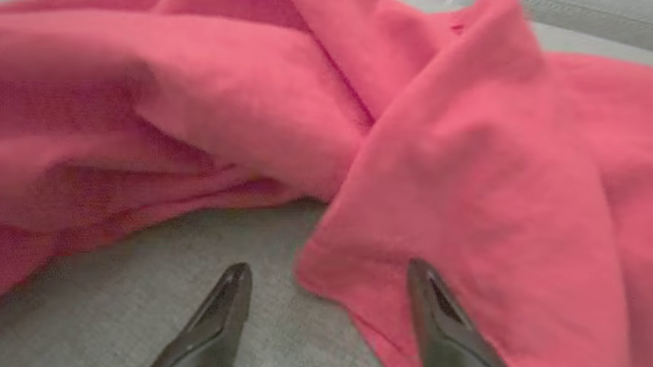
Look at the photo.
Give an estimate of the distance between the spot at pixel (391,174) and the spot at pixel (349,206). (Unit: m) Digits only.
0.013
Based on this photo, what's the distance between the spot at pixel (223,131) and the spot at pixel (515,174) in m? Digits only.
0.072
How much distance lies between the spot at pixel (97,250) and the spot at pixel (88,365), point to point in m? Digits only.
0.039
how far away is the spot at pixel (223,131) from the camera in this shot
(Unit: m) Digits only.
0.100
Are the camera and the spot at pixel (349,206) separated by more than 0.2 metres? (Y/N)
N.
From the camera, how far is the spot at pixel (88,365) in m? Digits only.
0.097
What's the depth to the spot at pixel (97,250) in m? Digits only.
0.123
